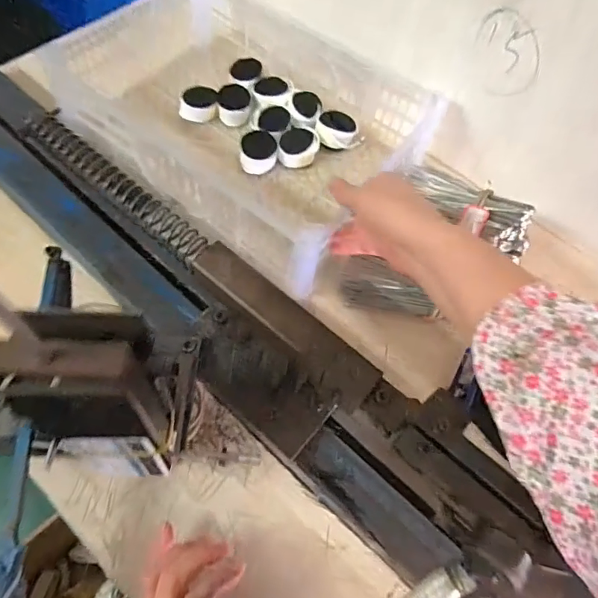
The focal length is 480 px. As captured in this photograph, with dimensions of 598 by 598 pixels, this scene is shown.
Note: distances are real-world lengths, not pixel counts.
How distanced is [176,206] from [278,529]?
0.361 meters

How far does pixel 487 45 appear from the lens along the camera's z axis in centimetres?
50.2

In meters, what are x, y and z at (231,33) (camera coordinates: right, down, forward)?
(-0.099, -0.386, 0.662)

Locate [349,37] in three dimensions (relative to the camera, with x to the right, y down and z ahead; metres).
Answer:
(0.064, -0.340, 0.600)

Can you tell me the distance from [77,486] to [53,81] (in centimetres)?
44.8

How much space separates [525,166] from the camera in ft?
1.927

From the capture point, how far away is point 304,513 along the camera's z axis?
43.8 centimetres

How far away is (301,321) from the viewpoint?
339mm

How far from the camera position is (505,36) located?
0.485m

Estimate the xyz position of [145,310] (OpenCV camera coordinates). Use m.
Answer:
(-0.151, 0.010, 0.458)

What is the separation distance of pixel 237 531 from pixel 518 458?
0.249 m

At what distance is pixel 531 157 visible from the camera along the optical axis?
22.64 inches

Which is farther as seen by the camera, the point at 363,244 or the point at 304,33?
the point at 304,33

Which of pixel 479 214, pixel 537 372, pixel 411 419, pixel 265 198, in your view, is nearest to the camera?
pixel 537 372

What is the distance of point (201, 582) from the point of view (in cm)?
34.6

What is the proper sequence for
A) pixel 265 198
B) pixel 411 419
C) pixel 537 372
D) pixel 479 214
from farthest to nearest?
pixel 265 198 → pixel 479 214 → pixel 411 419 → pixel 537 372

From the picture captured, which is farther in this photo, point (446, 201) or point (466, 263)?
point (446, 201)

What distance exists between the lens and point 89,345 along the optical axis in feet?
0.709

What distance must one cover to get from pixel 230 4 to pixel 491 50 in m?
0.367

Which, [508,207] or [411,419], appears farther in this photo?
[508,207]

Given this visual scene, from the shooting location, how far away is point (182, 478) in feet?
1.426

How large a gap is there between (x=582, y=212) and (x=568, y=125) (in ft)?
0.354

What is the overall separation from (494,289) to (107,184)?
30.9 centimetres
